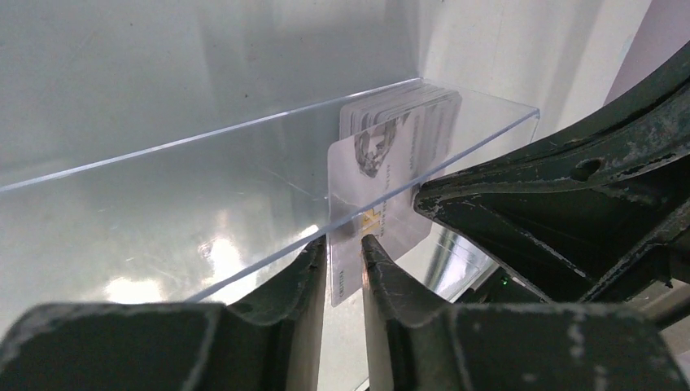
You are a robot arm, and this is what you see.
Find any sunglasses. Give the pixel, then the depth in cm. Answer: This photo doesn't show any sunglasses.
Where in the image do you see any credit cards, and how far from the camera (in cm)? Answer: [382, 191], 15.0 centimeters
